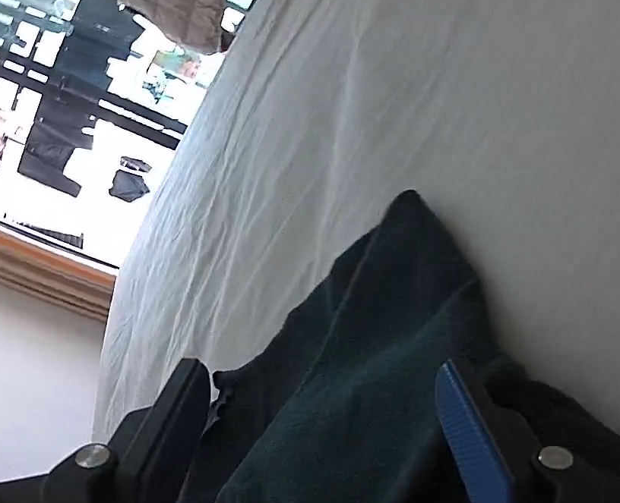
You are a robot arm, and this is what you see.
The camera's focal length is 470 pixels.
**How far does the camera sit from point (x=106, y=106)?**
Approx. 227.5 cm

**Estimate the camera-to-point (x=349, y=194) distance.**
Approx. 34.6 cm

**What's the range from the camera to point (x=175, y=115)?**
Approx. 246.7 cm

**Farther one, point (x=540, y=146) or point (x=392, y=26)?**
Point (x=392, y=26)

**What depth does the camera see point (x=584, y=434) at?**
Approx. 12.6 cm

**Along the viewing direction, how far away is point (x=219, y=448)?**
Approx. 35.5 cm

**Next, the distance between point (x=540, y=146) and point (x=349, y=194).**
Approx. 16.6 cm

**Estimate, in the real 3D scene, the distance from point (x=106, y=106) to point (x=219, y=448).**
Approx. 237.3 cm

